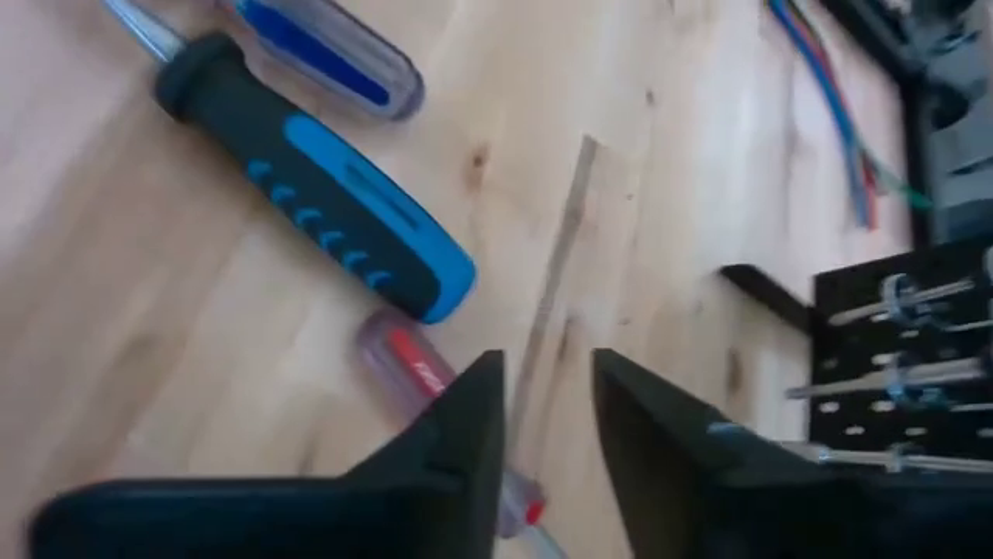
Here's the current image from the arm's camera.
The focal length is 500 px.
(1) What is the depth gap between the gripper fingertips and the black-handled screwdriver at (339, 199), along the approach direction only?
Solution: I'd say 6.5 cm.
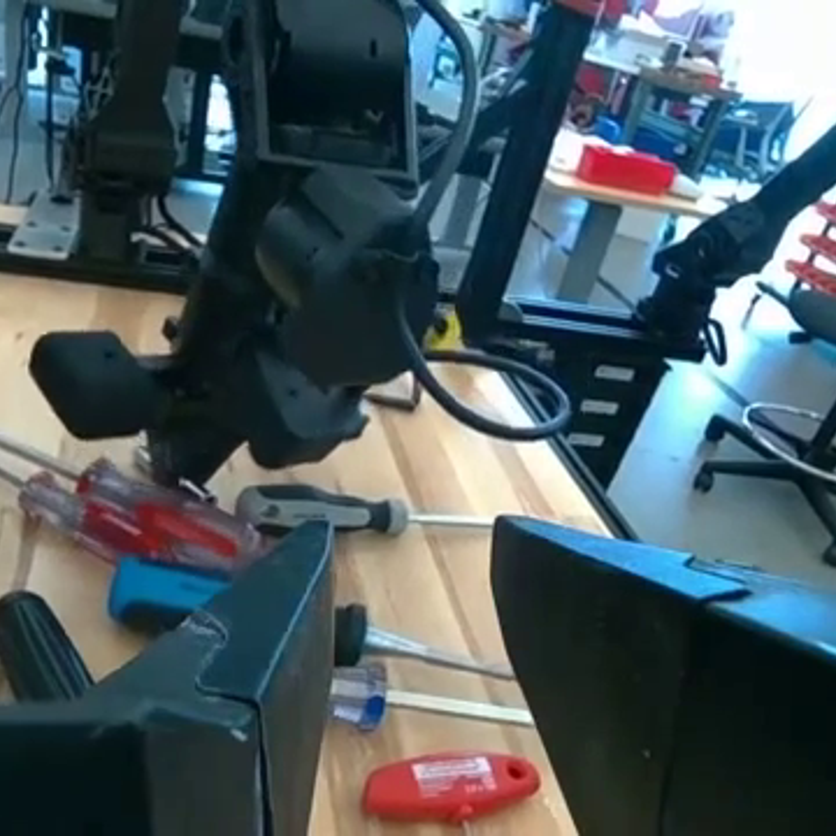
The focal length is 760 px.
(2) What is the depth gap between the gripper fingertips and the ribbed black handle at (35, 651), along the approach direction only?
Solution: I'd say 16.1 cm.
